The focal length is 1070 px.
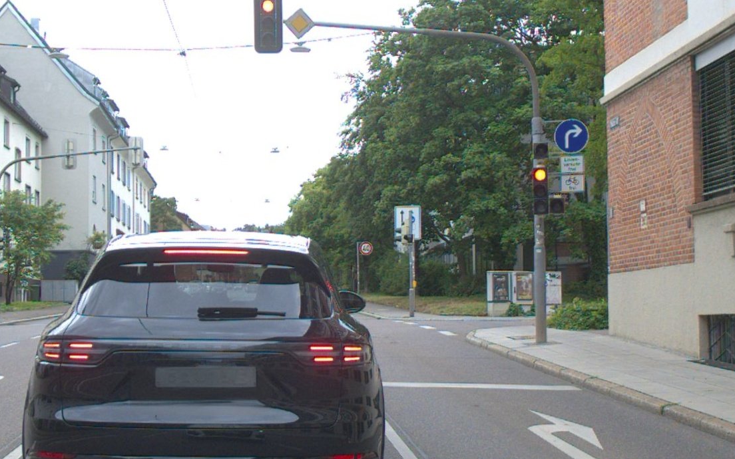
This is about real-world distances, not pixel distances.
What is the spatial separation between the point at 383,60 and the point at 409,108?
3.72 metres

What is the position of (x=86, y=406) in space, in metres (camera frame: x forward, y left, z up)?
(5.16, 1.37, -0.82)

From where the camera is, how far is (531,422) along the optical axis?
35.1 feet

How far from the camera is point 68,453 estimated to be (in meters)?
5.21

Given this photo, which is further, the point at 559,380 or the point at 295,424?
the point at 559,380

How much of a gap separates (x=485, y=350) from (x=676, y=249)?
4053 millimetres

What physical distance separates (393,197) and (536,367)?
2739 cm

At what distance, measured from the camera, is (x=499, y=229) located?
41.6 meters

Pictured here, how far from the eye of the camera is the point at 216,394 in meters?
5.25

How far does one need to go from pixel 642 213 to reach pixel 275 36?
7064 mm

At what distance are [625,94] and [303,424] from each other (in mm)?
15476

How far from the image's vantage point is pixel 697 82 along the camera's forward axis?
16650 millimetres

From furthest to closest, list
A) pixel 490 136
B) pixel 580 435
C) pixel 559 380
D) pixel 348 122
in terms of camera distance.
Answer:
1. pixel 348 122
2. pixel 490 136
3. pixel 559 380
4. pixel 580 435

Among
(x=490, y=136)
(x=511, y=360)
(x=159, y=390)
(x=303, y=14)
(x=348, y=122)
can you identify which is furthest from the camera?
(x=348, y=122)

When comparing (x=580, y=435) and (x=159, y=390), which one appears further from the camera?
(x=580, y=435)

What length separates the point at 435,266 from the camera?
204 ft

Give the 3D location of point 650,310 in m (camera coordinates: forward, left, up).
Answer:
(18.42, -4.73, -1.31)

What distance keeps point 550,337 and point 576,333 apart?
0.91 m

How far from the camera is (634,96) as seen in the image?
1917cm

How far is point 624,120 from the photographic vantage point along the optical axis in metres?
19.7

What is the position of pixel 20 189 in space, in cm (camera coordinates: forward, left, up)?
(6032, 1986, 217)

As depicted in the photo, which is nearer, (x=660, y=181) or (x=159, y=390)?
(x=159, y=390)

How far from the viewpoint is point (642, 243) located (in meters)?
18.9
